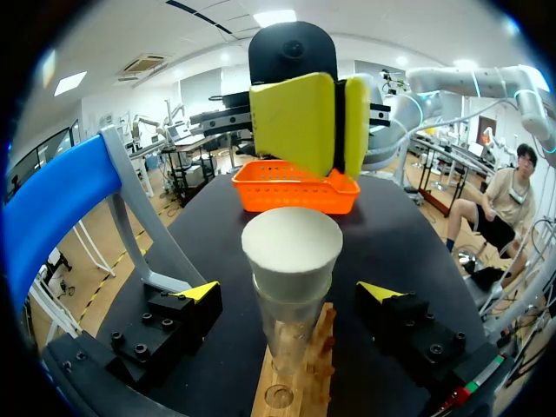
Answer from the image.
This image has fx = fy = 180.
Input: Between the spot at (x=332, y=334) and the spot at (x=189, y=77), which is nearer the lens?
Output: the spot at (x=332, y=334)
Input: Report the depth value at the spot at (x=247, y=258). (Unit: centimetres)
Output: ~32.8 cm
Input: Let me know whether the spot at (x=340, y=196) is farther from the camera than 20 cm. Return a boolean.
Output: true
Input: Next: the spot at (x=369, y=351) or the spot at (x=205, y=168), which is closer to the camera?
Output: the spot at (x=369, y=351)
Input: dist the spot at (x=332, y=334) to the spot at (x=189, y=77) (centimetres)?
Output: ~660.7 cm
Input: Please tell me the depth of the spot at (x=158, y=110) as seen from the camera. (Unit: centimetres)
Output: ~376.5 cm
